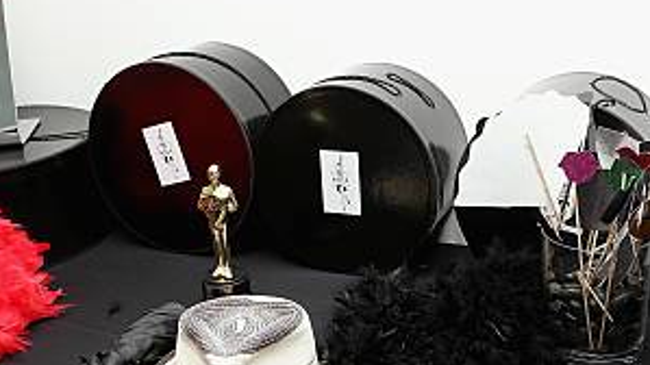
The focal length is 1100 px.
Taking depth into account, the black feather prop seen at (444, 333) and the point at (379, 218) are 35 cm apart.
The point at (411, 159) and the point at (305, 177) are 20 cm apart.
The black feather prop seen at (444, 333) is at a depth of 156 cm.
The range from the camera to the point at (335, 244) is 189 cm.
